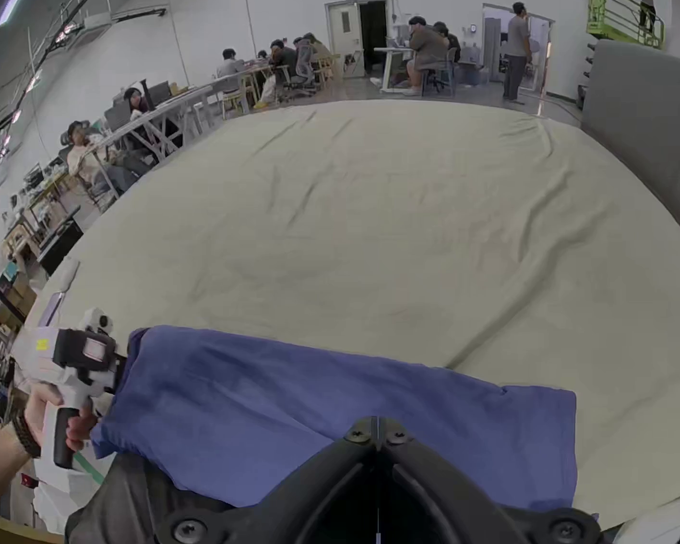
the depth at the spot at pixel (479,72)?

The spot at pixel (479,72) sits about 416.6 centimeters away.

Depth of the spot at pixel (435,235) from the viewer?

I'd say 39.8 centimeters.

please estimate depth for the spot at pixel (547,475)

The depth is 14.5 centimeters.

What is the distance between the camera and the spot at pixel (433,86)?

Looks like 370.6 centimeters.

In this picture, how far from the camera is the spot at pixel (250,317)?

That's 34.3 centimeters.

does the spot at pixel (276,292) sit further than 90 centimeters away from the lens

no

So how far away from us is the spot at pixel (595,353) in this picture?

Its depth is about 21.6 centimeters.

